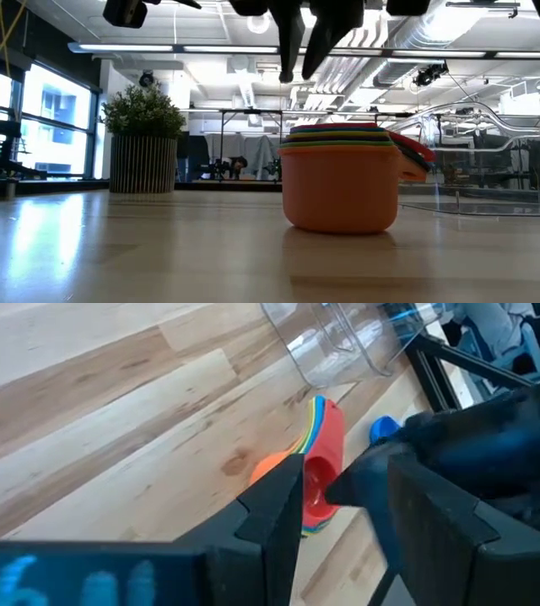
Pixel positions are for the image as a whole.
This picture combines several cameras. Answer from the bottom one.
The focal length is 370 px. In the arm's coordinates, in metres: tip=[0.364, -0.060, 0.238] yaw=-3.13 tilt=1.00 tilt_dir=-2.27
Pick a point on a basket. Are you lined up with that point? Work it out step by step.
Basket: at (333, 309)
Spot straight below the gripper: (99, 509)
Gap right in the picture ≈ 0.151 m
Gap up in the picture ≈ 0.200 m
Picture right, in the arm's axes = (cos(yaw), sin(yaw)) = (cos(-3.13), sin(-3.13)) = (-1.000, -0.012)
Picture up, in the arm's axes = (-sin(yaw), cos(yaw)) = (0.012, -1.000)
Move = gap right × picture right + gap up × picture up = 0.151 × (-1.000, -0.012) + 0.200 × (0.012, -1.000) = (-0.149, -0.202) m
Target = tip + move = (0.364, -0.060) + (-0.149, -0.202) = (0.215, -0.262) m
Distance to move = √((-0.149)² + (-0.202)²) = 0.251 m
Lined up (within 0.02 m)? 0.251 ≥ 0.02, so no
